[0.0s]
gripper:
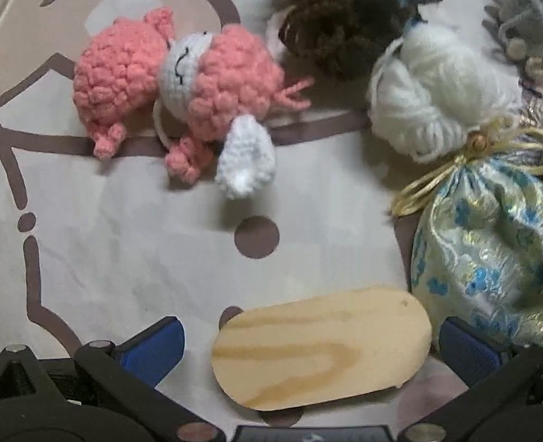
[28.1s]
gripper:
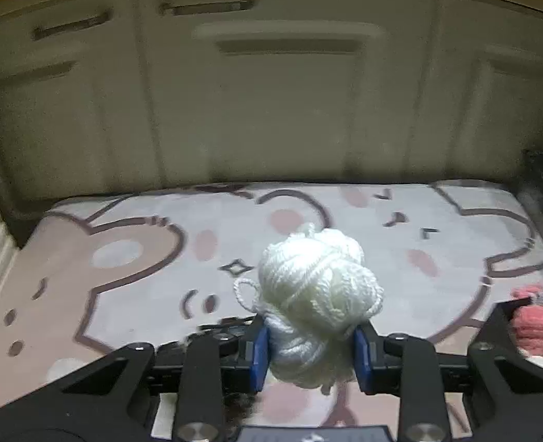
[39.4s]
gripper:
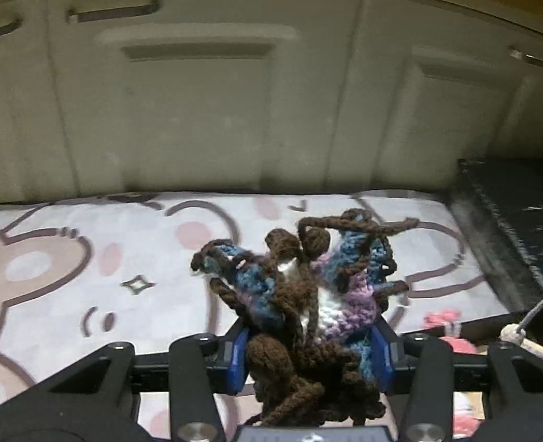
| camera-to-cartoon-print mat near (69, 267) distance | 41.0 centimetres |
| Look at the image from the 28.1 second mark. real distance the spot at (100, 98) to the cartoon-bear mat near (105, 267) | 21.0 centimetres |
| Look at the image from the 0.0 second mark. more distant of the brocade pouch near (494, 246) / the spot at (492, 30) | The spot at (492, 30) |
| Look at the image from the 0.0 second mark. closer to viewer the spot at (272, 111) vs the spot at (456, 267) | The spot at (456, 267) |
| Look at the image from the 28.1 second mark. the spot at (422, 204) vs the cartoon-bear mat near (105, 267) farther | The spot at (422, 204) |
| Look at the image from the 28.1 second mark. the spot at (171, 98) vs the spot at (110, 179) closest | The spot at (171, 98) |
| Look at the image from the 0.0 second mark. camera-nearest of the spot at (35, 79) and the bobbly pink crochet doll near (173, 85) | The bobbly pink crochet doll near (173, 85) |
